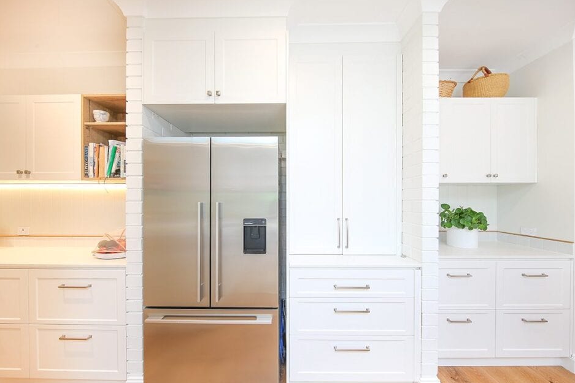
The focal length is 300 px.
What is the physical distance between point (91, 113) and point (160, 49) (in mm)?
982

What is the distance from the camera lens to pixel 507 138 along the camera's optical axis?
2576 mm

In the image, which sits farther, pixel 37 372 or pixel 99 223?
pixel 99 223

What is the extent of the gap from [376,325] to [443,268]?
74cm

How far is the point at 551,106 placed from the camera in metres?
2.46

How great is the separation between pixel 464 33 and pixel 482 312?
214 centimetres

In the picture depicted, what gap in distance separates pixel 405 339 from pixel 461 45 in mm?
2361

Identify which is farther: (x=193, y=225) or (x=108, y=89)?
(x=108, y=89)

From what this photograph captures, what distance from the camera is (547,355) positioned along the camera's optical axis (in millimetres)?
2288

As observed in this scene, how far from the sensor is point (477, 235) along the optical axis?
8.81 ft

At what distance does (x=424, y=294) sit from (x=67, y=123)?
295 cm

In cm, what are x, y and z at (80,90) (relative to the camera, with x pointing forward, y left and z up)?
(268, 186, 91)

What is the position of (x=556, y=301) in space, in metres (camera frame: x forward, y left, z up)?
(2.29, -2.04, -0.84)

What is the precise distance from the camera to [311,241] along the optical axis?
2.31 metres

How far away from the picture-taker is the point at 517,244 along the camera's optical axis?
2.73 m

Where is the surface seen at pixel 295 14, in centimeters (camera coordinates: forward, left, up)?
(212, -5, 124)

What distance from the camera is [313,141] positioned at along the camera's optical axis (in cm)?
232

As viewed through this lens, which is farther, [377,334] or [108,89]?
[108,89]

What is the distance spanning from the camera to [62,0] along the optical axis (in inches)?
77.8

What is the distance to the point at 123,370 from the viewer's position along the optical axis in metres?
1.96

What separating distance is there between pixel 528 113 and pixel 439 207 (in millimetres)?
1046
